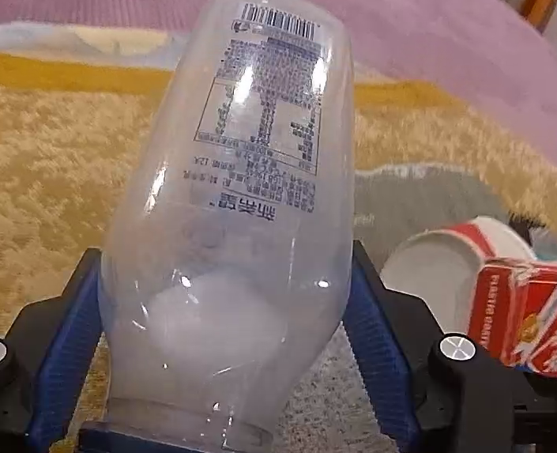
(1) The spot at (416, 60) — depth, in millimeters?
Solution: Around 842mm.
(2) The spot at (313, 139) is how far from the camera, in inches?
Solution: Around 5in.
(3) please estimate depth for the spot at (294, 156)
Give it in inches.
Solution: Around 4in.
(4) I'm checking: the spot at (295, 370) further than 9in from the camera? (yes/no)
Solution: No.
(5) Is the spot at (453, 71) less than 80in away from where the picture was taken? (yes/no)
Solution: Yes.
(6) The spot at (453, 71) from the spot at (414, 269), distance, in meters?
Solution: Around 0.83m.
